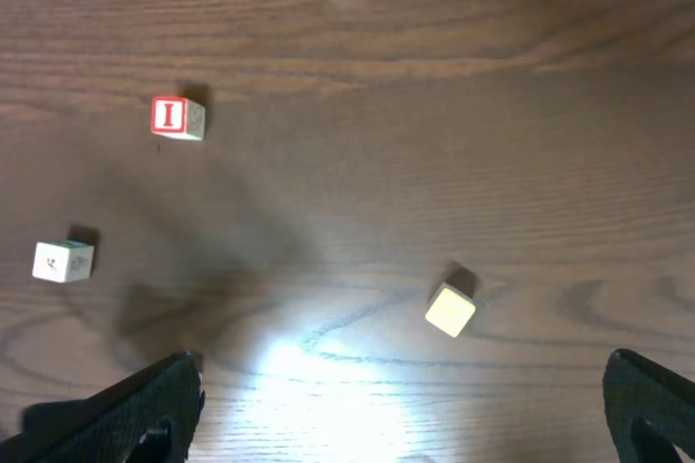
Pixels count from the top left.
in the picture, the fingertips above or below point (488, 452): above
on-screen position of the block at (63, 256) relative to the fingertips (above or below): above
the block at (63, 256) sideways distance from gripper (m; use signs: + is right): -0.288
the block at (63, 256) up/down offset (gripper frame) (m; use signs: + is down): 0.098
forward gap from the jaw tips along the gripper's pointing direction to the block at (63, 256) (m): 0.241
